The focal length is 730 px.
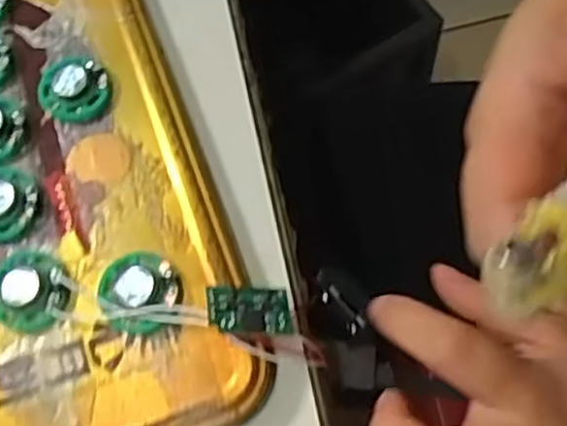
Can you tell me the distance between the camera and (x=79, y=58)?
28.8cm

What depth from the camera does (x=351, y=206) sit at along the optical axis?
0.62 meters

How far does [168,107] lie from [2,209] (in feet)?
0.24

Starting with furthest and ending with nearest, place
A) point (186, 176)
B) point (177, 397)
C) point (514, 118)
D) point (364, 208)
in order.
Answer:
point (364, 208), point (186, 176), point (177, 397), point (514, 118)

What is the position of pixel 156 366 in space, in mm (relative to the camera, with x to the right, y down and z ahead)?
(-43, 51, 245)

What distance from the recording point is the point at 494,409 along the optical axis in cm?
24.7

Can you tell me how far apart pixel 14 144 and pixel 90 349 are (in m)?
0.09

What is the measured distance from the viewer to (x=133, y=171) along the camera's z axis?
273 millimetres

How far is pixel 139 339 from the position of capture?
9.74 inches

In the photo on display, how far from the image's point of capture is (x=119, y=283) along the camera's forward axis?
0.812ft

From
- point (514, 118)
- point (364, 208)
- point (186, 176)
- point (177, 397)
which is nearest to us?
point (514, 118)

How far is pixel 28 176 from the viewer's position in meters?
0.27

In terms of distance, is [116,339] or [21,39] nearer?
[116,339]

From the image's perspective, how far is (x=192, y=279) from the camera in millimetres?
254

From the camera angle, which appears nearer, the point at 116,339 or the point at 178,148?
the point at 116,339

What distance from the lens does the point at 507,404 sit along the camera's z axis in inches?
9.72

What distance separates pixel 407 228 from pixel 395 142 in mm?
75

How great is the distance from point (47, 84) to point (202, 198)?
8.0cm

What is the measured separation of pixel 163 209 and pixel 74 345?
2.25 inches

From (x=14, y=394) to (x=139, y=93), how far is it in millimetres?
120

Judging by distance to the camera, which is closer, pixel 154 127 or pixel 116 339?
pixel 116 339

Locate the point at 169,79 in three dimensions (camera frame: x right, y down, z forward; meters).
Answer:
(-0.047, -0.055, 0.295)

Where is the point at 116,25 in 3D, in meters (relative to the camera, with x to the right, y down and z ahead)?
(-0.069, -0.078, 0.298)
